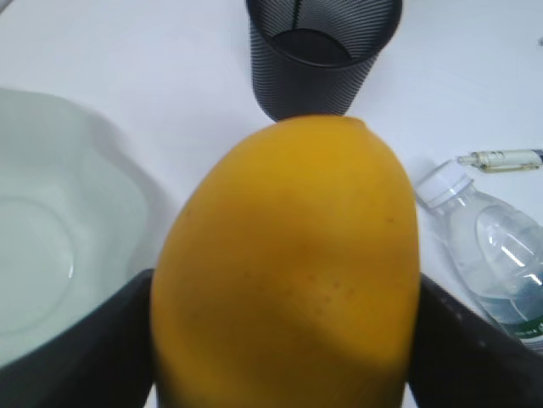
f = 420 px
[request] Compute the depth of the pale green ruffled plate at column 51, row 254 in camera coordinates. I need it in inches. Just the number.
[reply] 11
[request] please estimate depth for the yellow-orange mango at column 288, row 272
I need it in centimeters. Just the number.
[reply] 8
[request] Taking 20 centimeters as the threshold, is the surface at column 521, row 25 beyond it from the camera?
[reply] yes
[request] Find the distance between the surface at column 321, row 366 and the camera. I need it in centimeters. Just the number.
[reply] 8
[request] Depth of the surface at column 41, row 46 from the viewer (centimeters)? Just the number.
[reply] 31
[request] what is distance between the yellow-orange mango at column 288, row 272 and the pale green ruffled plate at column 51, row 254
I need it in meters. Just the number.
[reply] 0.25
